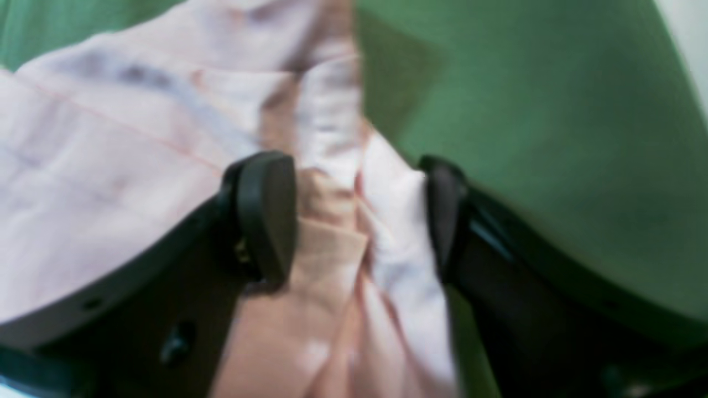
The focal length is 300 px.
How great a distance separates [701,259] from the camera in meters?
0.106

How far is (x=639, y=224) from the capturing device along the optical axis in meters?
0.110

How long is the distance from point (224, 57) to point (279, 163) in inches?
2.17

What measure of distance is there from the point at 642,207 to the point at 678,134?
32 millimetres

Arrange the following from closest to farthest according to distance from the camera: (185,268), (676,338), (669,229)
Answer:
(676,338) → (185,268) → (669,229)

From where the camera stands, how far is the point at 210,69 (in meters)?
0.114

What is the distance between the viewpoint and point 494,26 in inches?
4.89

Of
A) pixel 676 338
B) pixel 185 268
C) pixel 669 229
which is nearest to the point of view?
pixel 676 338

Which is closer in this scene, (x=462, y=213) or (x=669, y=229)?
(x=462, y=213)

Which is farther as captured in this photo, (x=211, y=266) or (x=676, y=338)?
(x=211, y=266)

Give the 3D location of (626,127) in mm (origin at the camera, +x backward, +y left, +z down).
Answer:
(-114, -103, -27)

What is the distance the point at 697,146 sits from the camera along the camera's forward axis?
0.365 ft

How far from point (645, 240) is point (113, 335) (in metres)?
0.159

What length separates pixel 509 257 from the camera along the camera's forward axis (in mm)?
67

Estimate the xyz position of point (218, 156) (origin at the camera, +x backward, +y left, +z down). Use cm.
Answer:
(-11.1, 5.0, -1.6)

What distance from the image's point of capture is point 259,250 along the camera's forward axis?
0.084m

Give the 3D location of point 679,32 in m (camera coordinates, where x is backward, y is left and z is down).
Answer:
(-0.118, -0.130, -0.067)

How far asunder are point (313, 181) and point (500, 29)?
99 mm

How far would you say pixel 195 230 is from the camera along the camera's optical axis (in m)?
0.074

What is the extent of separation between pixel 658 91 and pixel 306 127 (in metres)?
0.136

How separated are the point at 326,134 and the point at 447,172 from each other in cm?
4.5

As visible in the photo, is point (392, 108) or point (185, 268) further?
point (392, 108)

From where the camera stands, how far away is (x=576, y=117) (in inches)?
4.58
